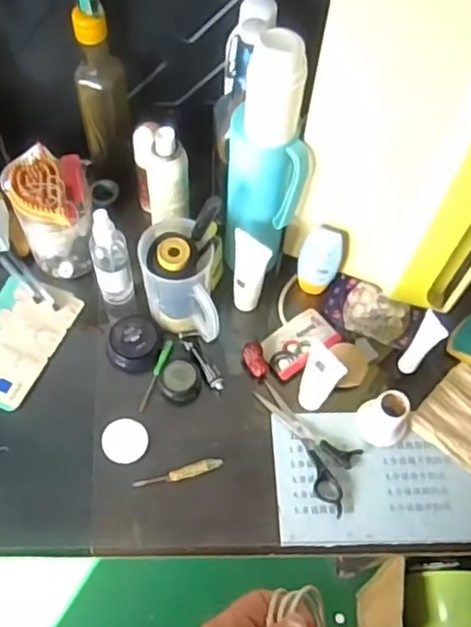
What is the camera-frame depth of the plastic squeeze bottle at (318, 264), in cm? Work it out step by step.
Edges: (332, 227), (306, 293)
Actual size across the view ≈ 7.9 cm
Size in the image = √((332 - 306)² + (293 - 227)²) = 71 px
Focal length ≈ 650 px
Depth = focal length · actual size / size in the image = 650 · 7.9 / 71 = 72.3 cm
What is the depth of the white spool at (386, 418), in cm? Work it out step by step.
Edges: (385, 391), (384, 448)
Actual size across the view ≈ 6.0 cm
Size in the image = √((385 - 384)² + (448 - 391)²) = 57 px
Depth = focal length · actual size / size in the image = 650 · 6.0 / 57 = 68.4 cm
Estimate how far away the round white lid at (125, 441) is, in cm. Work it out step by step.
Edges: (100, 441), (149, 441)
Actual size across the view ≈ 5.3 cm
Size in the image = 149 - 100 = 49 px
Depth = focal length · actual size / size in the image = 650 · 5.3 / 49 = 70.3 cm
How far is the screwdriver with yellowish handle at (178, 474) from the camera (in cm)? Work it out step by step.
Edges: (135, 488), (222, 460)
Actual size across the view ≈ 9.7 cm
Size in the image = √((222 - 135)² + (488 - 460)²) = 91 px
Depth = focal length · actual size / size in the image = 650 · 9.7 / 91 = 69.3 cm
